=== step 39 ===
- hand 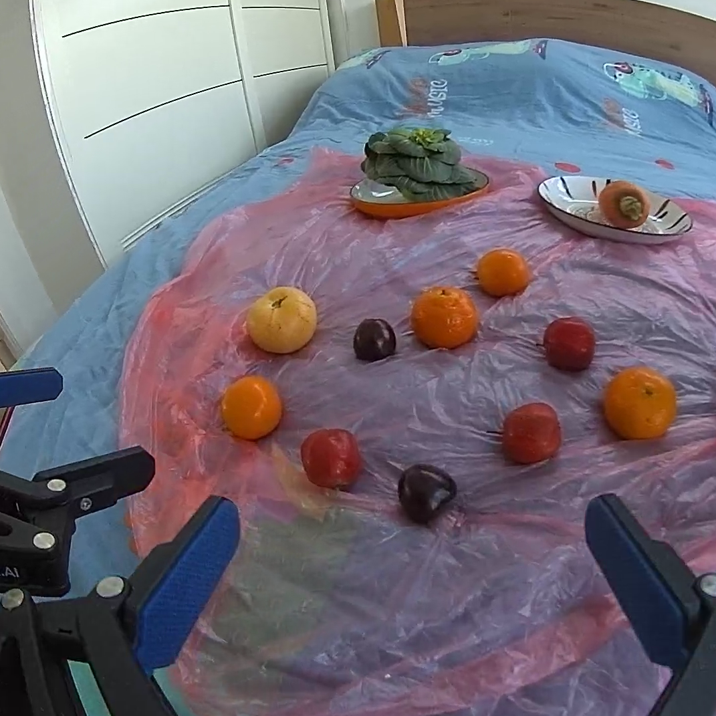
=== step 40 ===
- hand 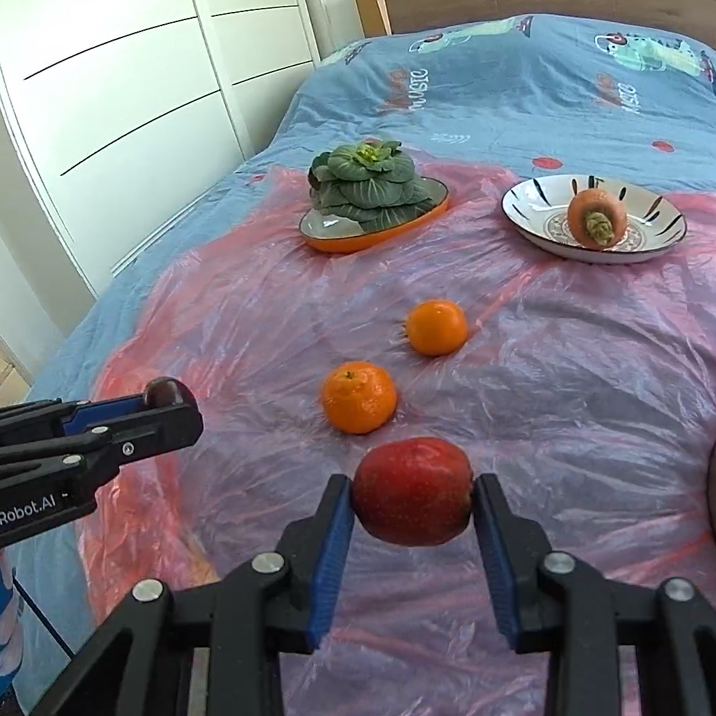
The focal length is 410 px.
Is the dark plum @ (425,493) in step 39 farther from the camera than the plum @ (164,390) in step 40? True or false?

true

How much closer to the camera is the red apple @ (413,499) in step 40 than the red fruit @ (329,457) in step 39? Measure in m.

0.103 meters

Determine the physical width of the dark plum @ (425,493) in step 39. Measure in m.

0.027 meters

